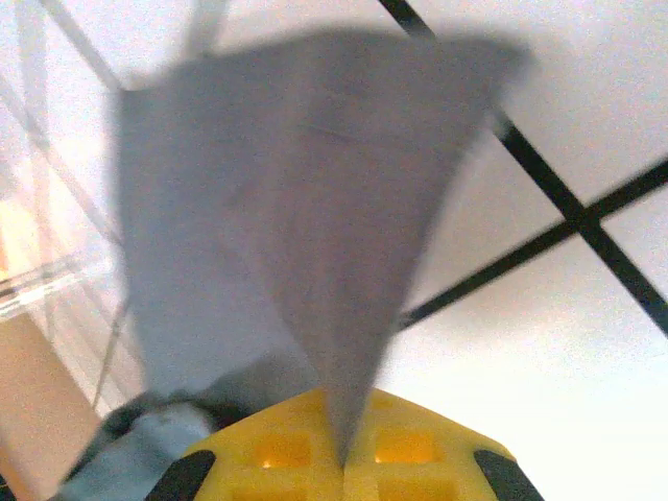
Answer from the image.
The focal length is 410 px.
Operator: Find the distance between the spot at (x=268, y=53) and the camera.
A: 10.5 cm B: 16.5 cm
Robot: A
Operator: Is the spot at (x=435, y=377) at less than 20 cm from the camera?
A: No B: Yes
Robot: B
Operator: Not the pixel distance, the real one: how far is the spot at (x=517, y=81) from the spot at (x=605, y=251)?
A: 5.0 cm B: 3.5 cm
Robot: B
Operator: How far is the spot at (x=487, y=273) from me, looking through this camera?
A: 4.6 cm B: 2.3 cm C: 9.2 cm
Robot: C
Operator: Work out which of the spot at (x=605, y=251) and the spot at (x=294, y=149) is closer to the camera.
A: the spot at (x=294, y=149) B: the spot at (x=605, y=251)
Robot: B
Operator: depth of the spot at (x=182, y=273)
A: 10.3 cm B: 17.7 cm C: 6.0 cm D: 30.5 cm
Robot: B
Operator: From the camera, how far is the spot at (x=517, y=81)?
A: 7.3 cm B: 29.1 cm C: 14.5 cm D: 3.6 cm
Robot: A
